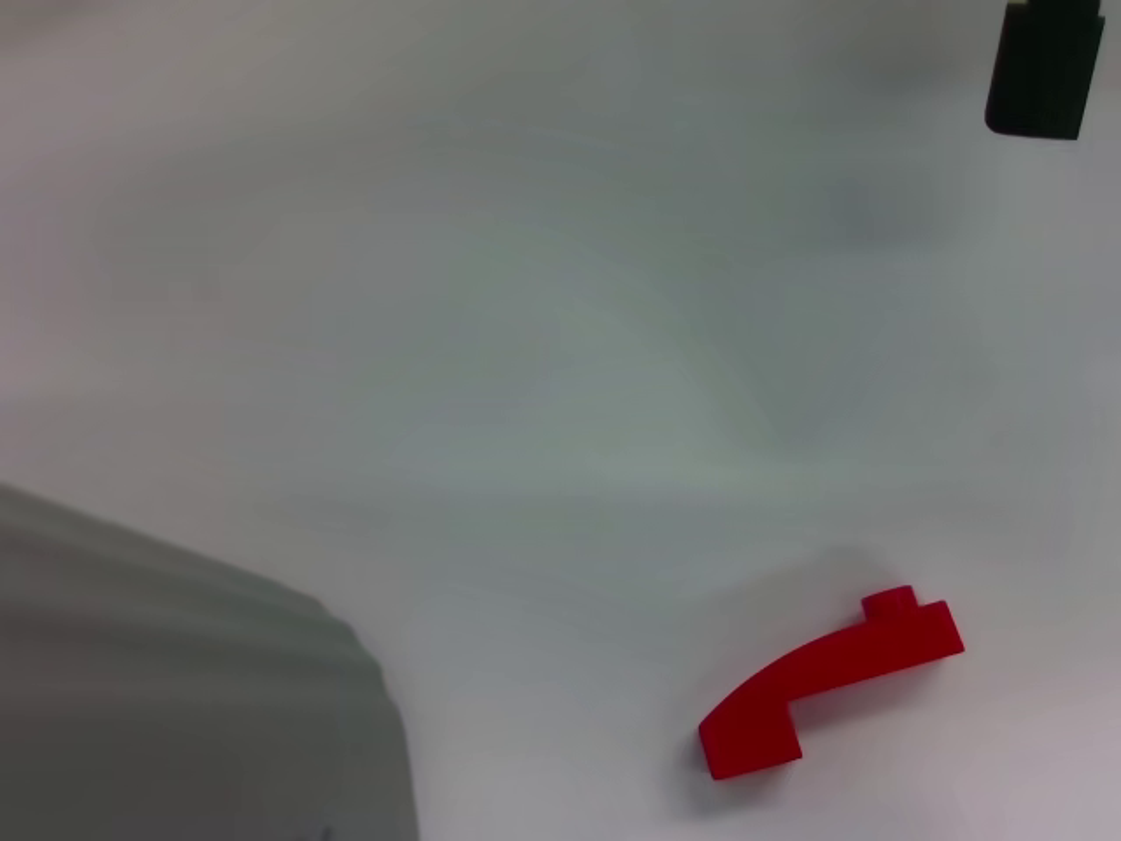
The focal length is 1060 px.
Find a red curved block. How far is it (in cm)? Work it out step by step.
Position in the image: (832, 680)
Edge pixels: (707, 760), (946, 604)
Apparent size = √((946 − 707)² + (760 − 604)²) = 285 px
True size ≈ 4.9 cm
Depth = focal length × true size ÷ apparent size = 1060 × 4.9 ÷ 285 = 18.2 cm
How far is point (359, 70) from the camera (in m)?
0.24
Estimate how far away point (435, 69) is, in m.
0.24
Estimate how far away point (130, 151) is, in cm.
24.3
